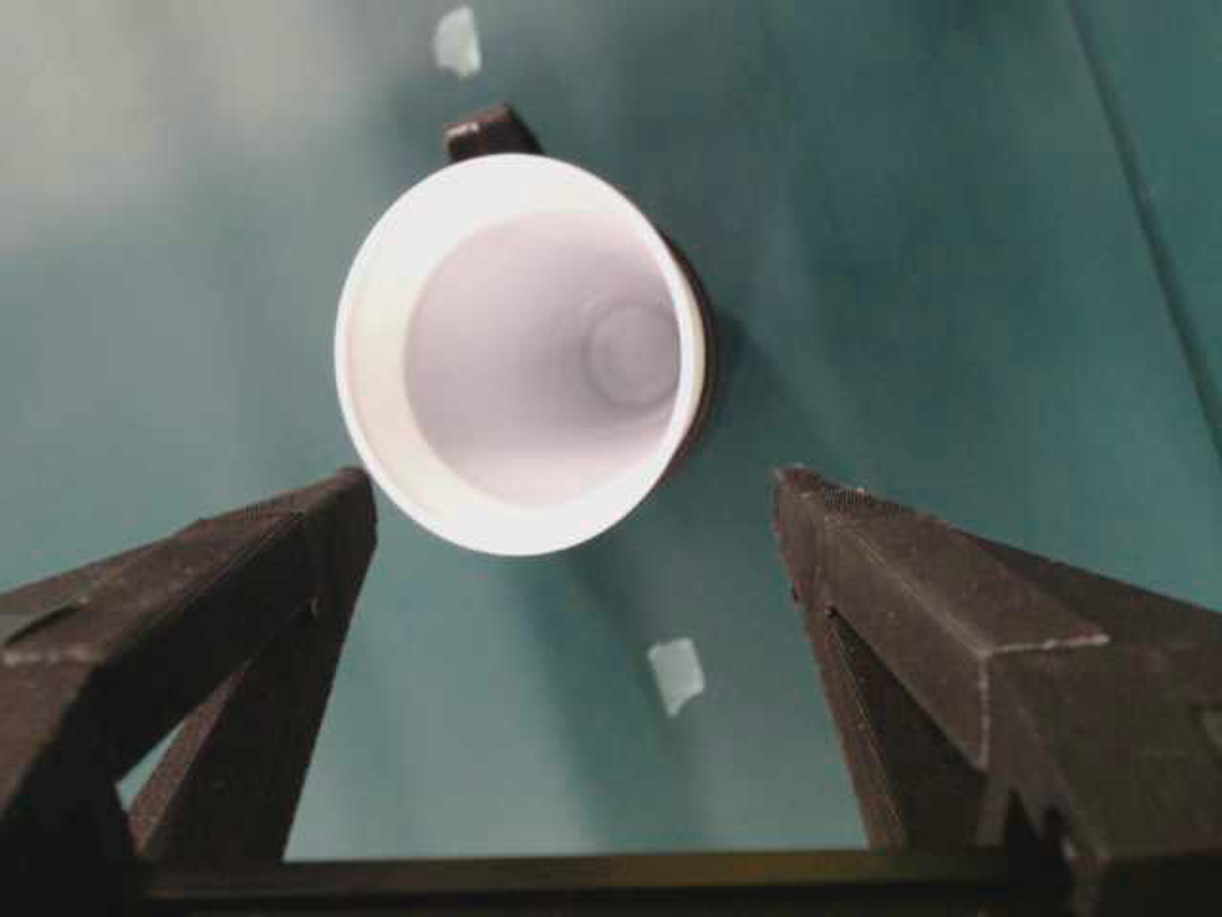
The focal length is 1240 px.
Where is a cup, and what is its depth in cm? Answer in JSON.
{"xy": [518, 354], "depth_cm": 30.5}
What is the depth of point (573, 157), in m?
0.34
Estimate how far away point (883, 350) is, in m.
0.33
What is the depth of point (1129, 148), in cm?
31.6
